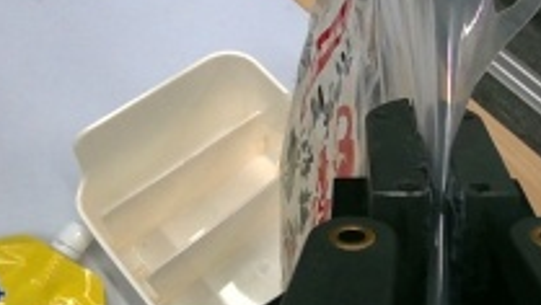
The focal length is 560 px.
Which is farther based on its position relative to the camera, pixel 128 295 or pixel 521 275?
pixel 128 295

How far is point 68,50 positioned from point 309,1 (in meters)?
0.224

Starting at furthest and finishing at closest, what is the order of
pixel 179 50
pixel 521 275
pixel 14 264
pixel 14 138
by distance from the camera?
1. pixel 179 50
2. pixel 14 138
3. pixel 14 264
4. pixel 521 275

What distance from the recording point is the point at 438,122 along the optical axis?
91 mm

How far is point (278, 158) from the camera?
0.440 metres

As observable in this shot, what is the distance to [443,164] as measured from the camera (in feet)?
0.285

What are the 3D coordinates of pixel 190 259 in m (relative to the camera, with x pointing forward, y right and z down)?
(0.366, -0.047, 0.066)

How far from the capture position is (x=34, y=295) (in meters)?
0.392

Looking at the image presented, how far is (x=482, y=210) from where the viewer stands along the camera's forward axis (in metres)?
0.076

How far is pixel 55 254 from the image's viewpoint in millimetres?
399

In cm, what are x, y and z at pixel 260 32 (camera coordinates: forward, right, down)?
(51.9, -0.8, -11.1)

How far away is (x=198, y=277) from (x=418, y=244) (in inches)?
12.98

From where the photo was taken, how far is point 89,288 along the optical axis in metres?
0.396

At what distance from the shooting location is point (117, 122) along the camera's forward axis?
372 millimetres

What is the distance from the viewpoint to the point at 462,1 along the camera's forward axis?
0.091 m

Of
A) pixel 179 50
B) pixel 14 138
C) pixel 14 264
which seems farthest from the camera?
pixel 179 50

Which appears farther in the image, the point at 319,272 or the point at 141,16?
the point at 141,16

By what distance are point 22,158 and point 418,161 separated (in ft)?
1.383

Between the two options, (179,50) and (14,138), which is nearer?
(14,138)

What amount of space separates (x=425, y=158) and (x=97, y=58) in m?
0.455

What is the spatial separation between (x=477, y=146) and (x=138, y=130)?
0.323 m

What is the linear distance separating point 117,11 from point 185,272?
0.885ft

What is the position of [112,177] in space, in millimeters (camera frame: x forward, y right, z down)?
(403, -103, 16)
